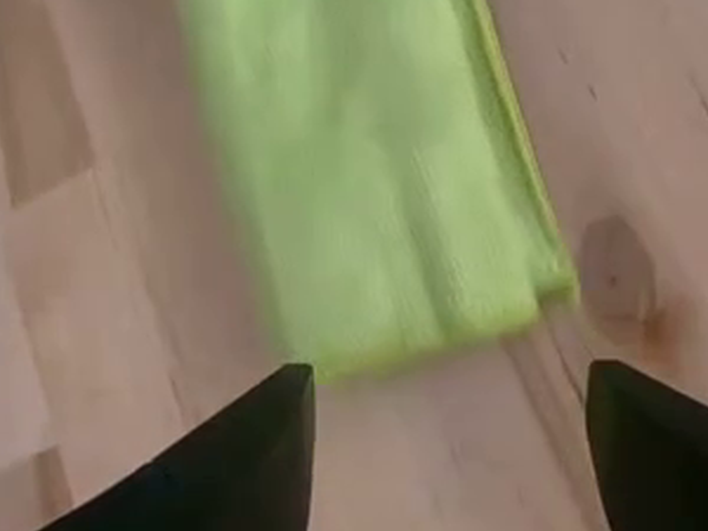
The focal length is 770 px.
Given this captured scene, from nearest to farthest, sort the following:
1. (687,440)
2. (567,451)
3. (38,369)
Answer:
(687,440) < (567,451) < (38,369)

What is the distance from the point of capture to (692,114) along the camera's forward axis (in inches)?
6.69

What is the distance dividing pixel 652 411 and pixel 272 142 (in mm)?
140

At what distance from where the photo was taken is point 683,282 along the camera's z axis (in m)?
0.167

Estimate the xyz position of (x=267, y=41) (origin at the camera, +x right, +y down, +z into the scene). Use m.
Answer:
(-0.023, -0.061, 0.208)

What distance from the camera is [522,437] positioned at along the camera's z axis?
0.174 m

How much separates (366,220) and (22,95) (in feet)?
0.385

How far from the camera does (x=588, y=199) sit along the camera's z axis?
6.90 inches

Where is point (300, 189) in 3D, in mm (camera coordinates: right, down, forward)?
(-14, -20, 199)

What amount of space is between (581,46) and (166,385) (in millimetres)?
136

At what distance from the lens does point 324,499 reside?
18.7 cm

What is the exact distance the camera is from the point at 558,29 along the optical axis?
182 millimetres

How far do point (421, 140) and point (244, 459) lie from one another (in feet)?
0.423

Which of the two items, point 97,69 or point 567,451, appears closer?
point 567,451

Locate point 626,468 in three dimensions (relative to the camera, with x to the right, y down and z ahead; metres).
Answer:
(0.033, 0.024, 0.090)

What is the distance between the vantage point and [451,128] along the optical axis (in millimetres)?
188

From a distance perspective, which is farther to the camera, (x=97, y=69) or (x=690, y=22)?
(x=97, y=69)

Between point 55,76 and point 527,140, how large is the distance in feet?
0.463

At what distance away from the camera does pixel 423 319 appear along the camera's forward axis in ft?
0.605

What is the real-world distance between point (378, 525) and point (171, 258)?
8.9 centimetres

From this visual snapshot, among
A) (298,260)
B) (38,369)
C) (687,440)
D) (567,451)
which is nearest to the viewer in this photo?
(687,440)

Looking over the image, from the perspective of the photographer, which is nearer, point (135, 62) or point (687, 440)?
point (687, 440)

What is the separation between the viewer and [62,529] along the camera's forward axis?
0.062m
